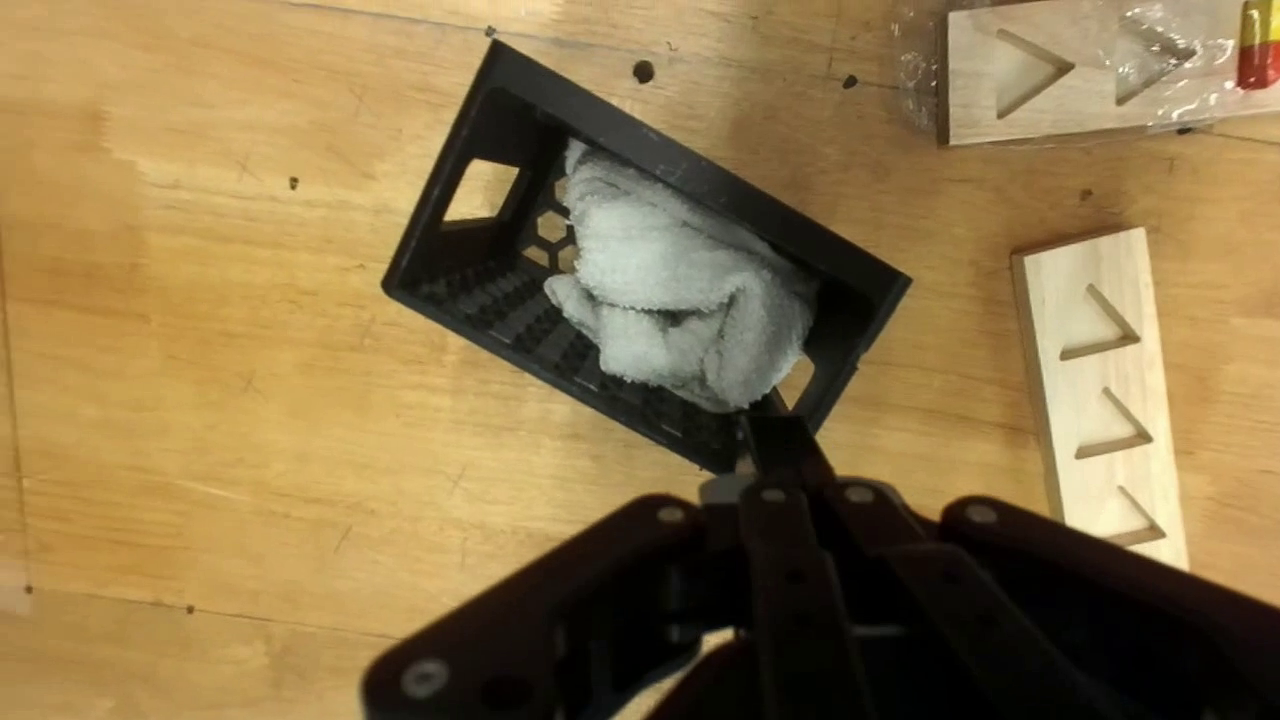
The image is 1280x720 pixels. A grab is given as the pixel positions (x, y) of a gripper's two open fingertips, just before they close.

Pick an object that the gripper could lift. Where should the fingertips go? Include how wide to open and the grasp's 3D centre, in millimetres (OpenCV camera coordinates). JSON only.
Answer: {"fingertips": [[1012, 423], [1177, 384]], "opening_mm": 76, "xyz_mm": [213, 19, 346]}

